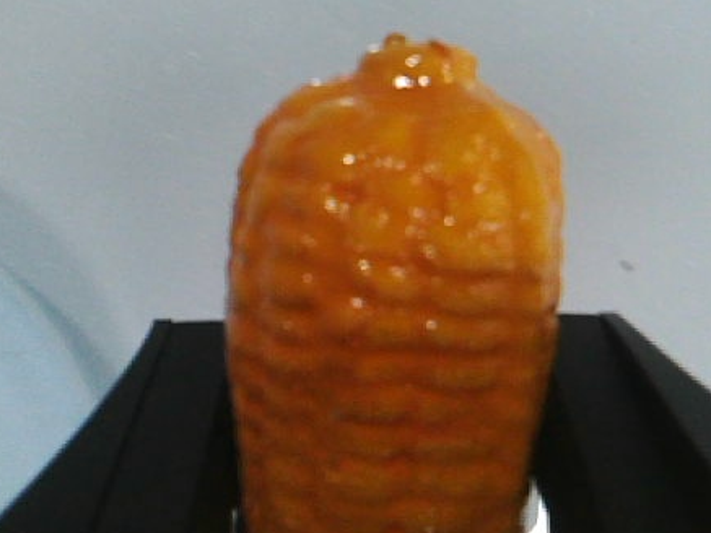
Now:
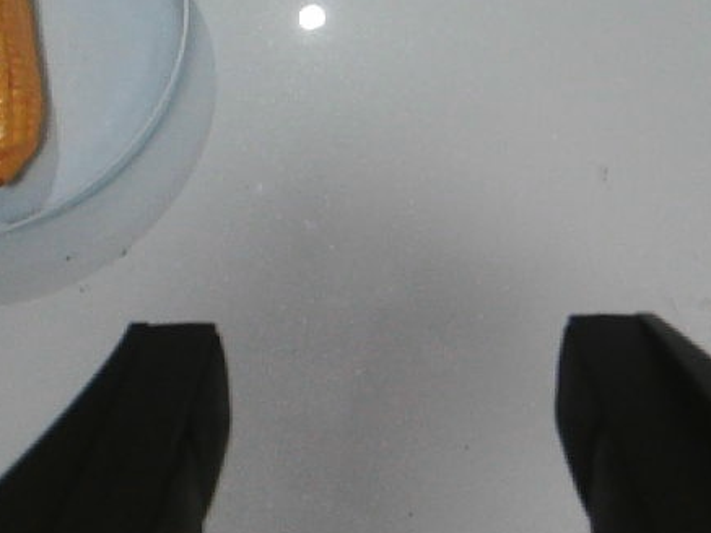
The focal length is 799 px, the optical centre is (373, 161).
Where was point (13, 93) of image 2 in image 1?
out of view
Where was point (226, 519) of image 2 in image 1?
out of view
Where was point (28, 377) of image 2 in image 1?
out of view
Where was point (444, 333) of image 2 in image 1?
out of view
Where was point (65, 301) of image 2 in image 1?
out of view
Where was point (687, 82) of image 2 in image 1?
out of view
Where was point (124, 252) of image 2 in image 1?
out of view
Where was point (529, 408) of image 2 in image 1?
out of view
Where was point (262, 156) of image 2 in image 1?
out of view
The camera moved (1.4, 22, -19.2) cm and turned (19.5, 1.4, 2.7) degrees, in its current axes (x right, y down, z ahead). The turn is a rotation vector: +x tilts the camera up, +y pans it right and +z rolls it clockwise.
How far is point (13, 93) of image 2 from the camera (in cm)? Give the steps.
Same point in image 1: out of view, so can't triangulate
Depth ~ 32.8 cm
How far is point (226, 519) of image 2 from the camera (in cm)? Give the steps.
Same point in image 1: out of view, so can't triangulate
Depth ~ 29.4 cm
